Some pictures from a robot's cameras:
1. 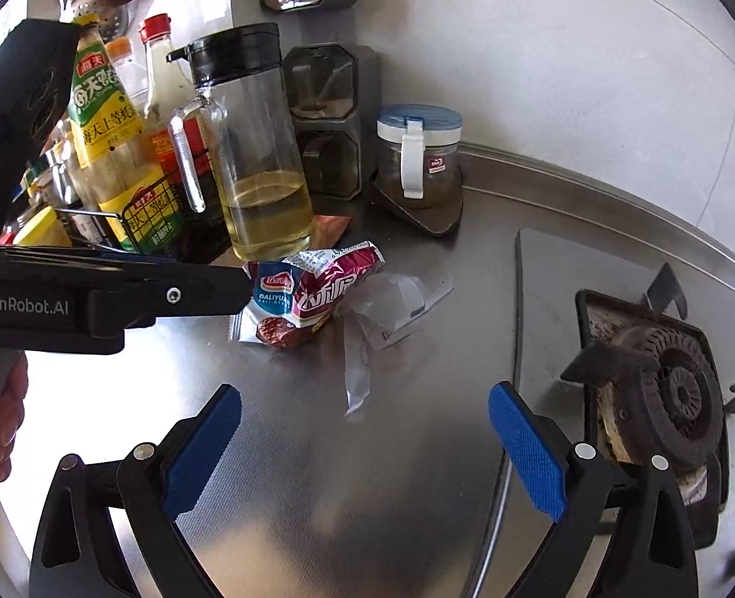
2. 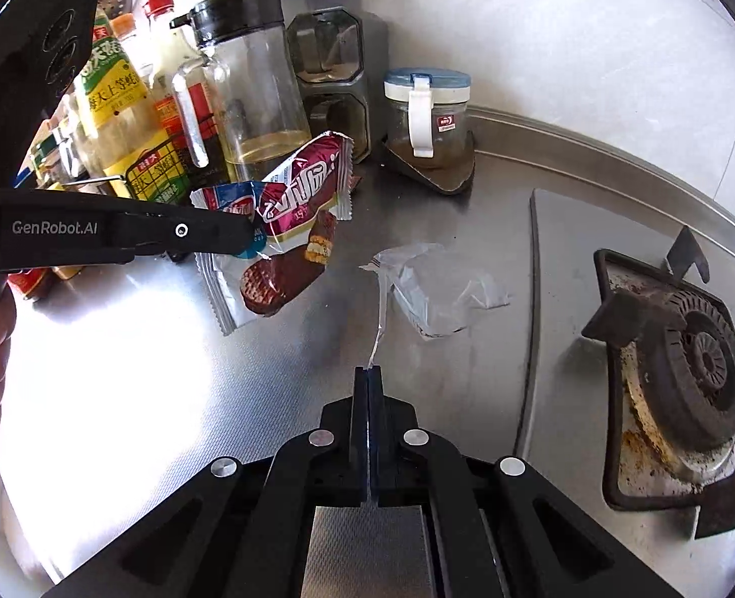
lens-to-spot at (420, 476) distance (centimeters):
7
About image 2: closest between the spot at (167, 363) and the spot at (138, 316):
spot at (167, 363)
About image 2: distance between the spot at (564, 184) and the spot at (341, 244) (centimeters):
26
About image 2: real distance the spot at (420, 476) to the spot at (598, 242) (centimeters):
24
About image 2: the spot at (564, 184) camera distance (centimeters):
28
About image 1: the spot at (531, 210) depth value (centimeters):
32
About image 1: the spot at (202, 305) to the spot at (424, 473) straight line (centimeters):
14
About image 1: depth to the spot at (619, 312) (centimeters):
20
